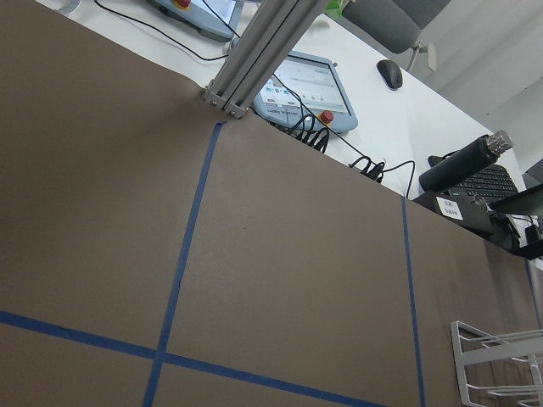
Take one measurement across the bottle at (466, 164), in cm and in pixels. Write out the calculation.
Physical span ≈ 6.5 cm
Opposite edges: (458, 151), (473, 174)
Apparent span = √((473 - 458)² + (174 - 151)²) = 27 px
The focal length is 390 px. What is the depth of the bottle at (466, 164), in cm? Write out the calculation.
Depth = focal length × physical span / apparent span = 390 × 6.5 / 27 = 93.9 cm
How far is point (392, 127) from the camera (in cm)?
110.5
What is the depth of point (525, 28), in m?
2.074
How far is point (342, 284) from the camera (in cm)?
59.1
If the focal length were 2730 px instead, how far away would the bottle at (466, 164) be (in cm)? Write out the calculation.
Depth = focal length × physical span / apparent span = 2730 × 6.5 / 27 = 657.2 cm
